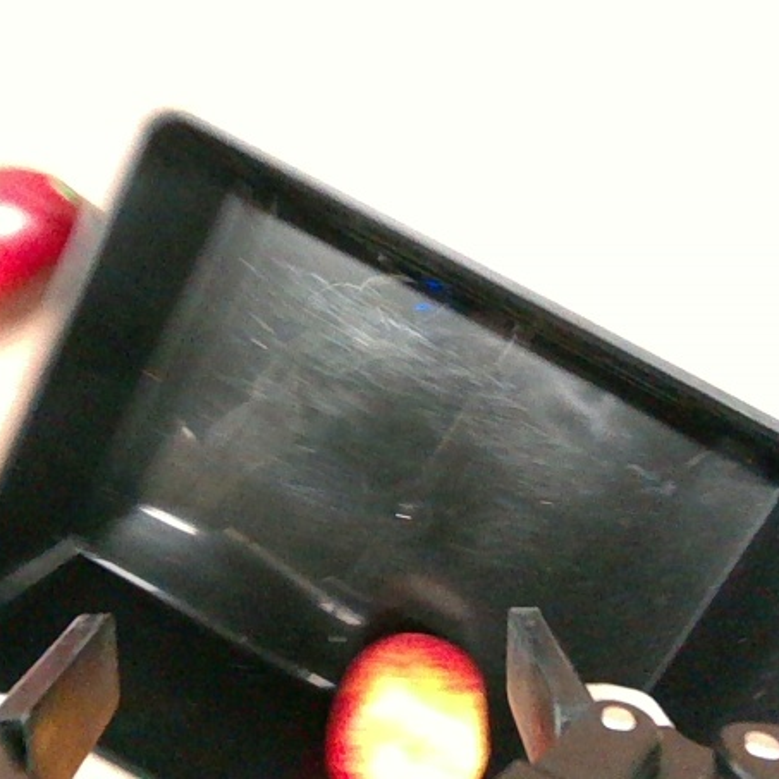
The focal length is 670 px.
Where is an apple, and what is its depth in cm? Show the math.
Location: (408, 717)
Edges: (332, 705), (487, 705)
Size in the image = 487 - 332 = 155 px
Physical size ≈ 7.0 cm
Distance from the camera = focal length · physical size / size in the image = 670 · 7.0 / 155 = 30.3 cm
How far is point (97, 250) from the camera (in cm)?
24.1
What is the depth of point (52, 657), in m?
0.127
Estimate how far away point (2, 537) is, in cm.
28.1
